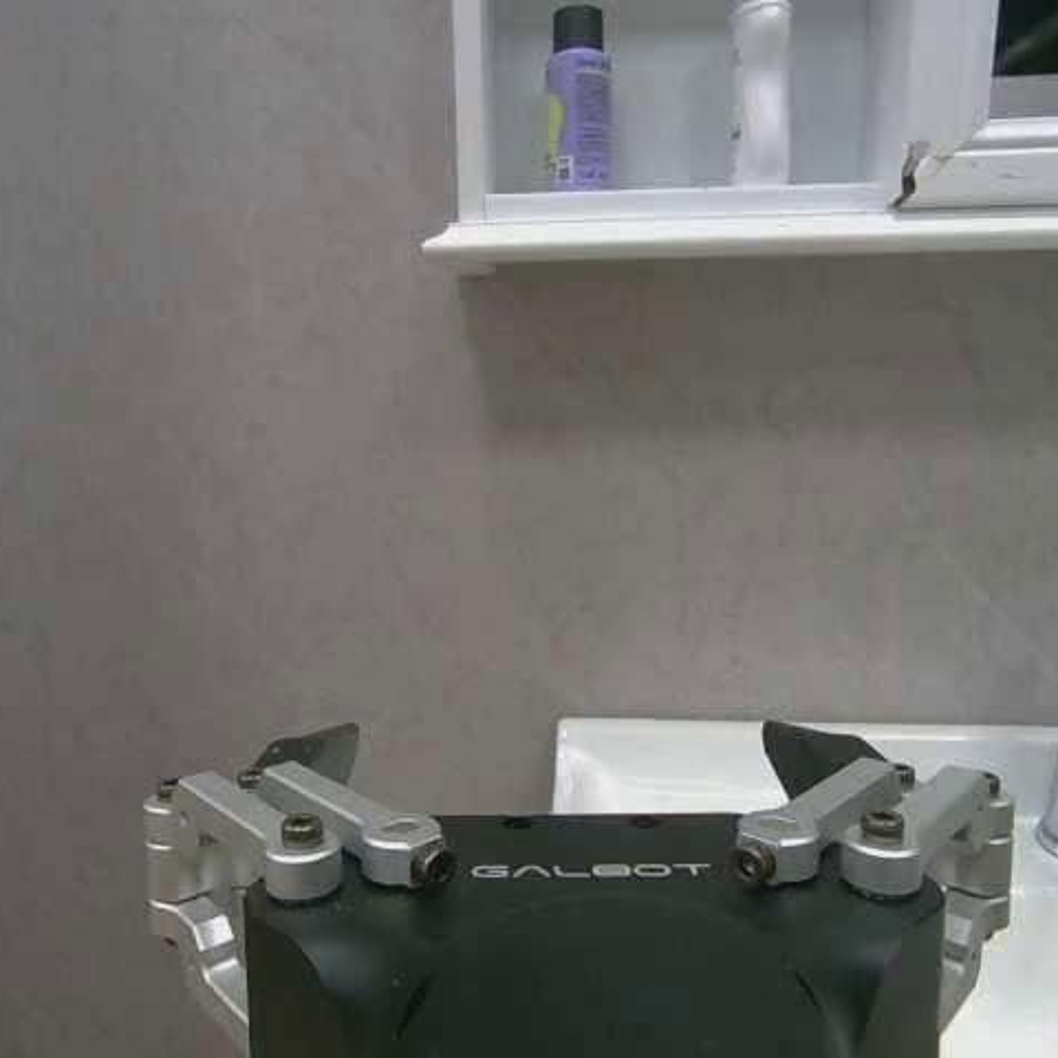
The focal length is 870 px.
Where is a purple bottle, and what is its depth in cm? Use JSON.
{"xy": [580, 67], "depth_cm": 56.5}
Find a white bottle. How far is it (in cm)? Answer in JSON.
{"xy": [770, 104], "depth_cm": 56.4}
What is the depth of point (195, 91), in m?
0.666
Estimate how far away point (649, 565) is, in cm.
71.0
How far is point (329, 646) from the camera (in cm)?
75.5
